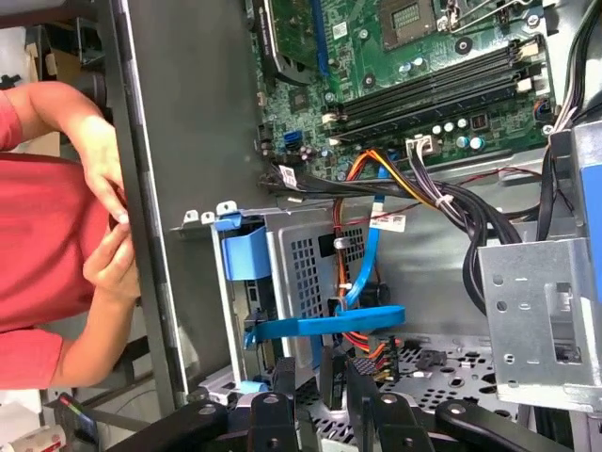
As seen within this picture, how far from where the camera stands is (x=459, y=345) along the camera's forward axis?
12.02 inches

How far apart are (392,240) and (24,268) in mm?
668

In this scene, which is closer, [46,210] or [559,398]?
[559,398]

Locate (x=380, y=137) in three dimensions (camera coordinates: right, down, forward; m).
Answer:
(0.067, -0.076, 0.304)

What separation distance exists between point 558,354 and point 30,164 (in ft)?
2.740

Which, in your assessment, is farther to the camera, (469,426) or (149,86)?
(149,86)

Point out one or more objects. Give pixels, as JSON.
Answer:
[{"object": "thin blue cable", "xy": [370, 252]}]

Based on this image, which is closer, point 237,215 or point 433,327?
point 237,215

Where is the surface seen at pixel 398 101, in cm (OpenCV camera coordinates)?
(7.9, -10.2, 29.4)

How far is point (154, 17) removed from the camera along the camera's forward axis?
272 mm

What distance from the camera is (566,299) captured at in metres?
0.128

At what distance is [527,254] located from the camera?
0.437 ft

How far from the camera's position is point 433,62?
0.281 m

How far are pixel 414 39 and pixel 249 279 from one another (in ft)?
0.730

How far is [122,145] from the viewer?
254 millimetres

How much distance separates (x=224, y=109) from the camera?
338mm

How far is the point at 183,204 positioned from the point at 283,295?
0.359 ft

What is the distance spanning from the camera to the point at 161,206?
253 mm
